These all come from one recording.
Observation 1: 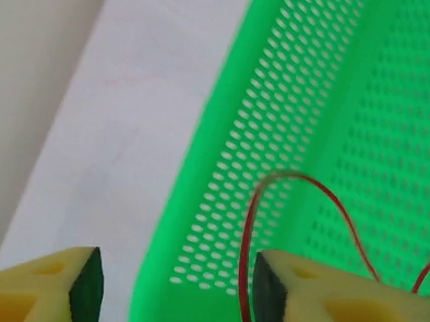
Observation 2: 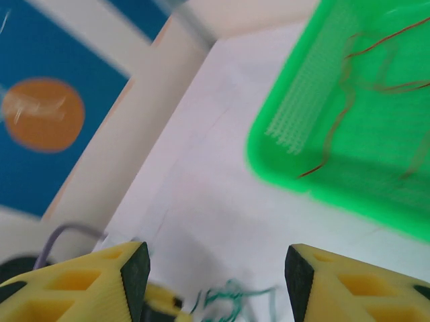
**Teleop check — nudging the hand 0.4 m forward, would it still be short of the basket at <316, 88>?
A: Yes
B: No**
B

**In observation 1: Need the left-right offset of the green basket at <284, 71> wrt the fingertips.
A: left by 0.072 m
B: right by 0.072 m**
B

